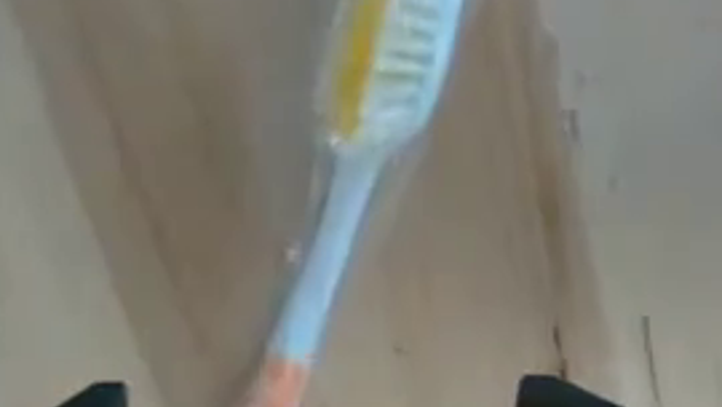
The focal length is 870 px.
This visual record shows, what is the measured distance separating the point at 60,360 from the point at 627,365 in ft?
0.289

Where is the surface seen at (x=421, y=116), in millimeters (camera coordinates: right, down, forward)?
(8, -11, 120)

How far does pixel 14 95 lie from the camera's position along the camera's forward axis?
0.125 metres

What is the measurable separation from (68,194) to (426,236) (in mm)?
54

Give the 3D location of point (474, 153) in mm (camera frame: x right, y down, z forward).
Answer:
(15, -7, 123)

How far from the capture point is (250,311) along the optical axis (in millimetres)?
132

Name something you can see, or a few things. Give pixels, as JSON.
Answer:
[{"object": "clear plastic wrapper", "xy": [303, 311]}]

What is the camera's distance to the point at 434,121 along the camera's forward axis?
0.400 feet

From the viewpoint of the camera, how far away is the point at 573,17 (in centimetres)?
11.8

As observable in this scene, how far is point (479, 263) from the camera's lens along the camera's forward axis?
128mm

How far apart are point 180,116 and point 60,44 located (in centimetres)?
2.0

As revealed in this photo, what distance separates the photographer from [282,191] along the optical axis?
126 millimetres

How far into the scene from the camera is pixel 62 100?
12.5cm

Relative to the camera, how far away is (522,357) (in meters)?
0.132

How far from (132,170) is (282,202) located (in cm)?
2.3
